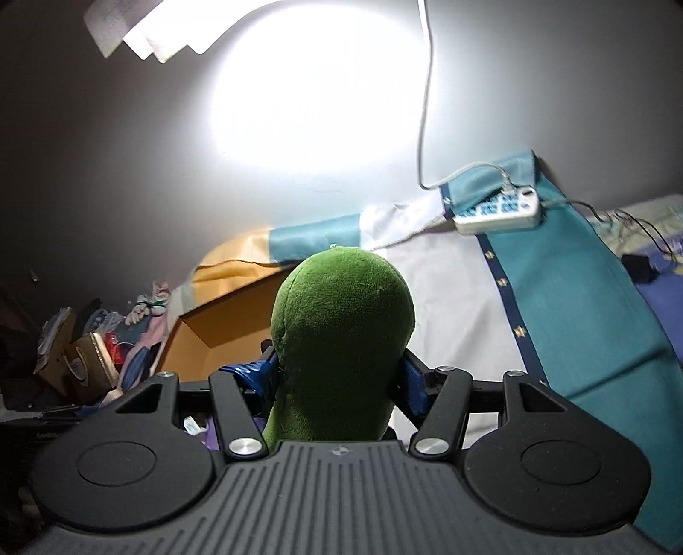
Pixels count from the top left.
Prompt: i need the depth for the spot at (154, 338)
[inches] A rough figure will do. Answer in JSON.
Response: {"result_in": 33}

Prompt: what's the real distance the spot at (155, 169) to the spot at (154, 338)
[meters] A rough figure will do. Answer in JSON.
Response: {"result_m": 0.50}

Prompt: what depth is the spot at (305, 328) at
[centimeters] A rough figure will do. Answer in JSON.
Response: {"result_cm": 11}

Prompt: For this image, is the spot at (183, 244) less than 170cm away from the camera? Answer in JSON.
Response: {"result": true}

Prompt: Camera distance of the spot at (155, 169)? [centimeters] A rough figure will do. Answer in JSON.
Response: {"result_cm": 72}

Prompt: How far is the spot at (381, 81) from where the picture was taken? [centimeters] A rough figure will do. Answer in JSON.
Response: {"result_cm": 54}

